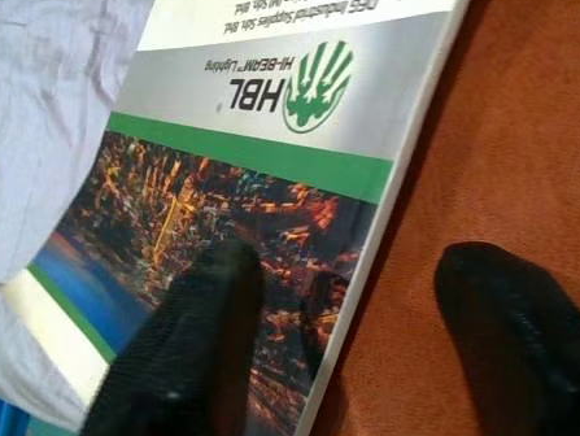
i need the depth for the cover located at <279, 113>
Tell me briefly.
The cover located at <279, 113> lies at roughly 150 millimetres from the camera.

i need the depth for the point at <243, 97>
Tell me briefly.
The point at <243, 97> lies at roughly 170 millimetres from the camera.

i need the depth for the cushion located at <553, 153>
Tell me briefly.
The cushion located at <553, 153> lies at roughly 103 millimetres from the camera.

i need the depth for the point at <201, 139>
Tell me briefly.
The point at <201, 139> lies at roughly 185 millimetres from the camera.

i need the depth for the point at <205, 75>
Tell me briefly.
The point at <205, 75> lies at roughly 196 millimetres from the camera.

i need the depth for the point at <221, 300>
Tell me briefly.
The point at <221, 300> lies at roughly 78 millimetres from the camera.

